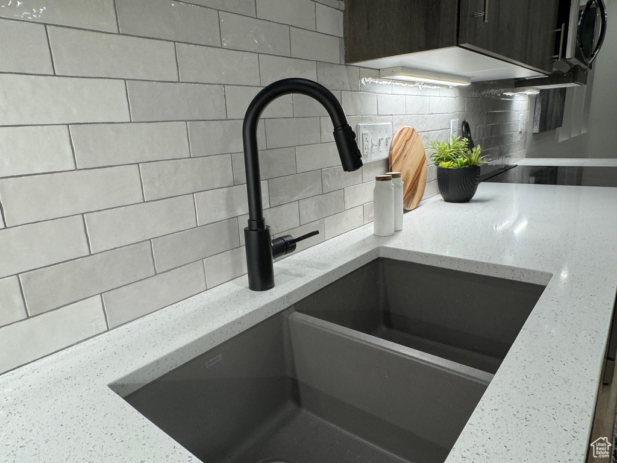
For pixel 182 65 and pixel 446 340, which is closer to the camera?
pixel 182 65

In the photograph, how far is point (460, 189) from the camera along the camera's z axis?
1.70 m

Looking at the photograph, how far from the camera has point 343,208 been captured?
1.33m

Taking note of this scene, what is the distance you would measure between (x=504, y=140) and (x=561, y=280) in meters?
1.93

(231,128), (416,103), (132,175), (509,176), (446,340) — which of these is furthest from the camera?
(509,176)

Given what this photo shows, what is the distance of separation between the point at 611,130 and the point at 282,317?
2.43 metres

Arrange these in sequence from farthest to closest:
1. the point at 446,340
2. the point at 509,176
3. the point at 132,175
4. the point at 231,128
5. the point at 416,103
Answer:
1. the point at 509,176
2. the point at 416,103
3. the point at 446,340
4. the point at 231,128
5. the point at 132,175

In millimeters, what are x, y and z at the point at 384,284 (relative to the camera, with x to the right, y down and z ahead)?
(225, 157, 1221)

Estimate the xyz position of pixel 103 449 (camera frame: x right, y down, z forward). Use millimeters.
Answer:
(-247, 263, 496)

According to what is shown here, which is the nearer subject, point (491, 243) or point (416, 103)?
point (491, 243)

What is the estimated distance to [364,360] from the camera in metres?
0.79

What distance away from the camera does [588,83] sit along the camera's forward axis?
237 centimetres

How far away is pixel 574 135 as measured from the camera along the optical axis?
2.47 metres

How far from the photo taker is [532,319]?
0.75 metres

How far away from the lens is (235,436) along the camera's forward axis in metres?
0.82

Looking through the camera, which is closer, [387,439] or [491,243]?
[387,439]

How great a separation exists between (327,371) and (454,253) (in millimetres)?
476

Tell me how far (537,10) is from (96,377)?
168cm

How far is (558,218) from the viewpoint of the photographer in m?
1.43

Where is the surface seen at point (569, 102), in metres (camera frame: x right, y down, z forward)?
(1.56, -0.77, 2.45)

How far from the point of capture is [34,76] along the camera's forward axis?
0.63 metres

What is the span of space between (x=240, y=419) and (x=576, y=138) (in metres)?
2.58

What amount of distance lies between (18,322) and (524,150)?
3040mm
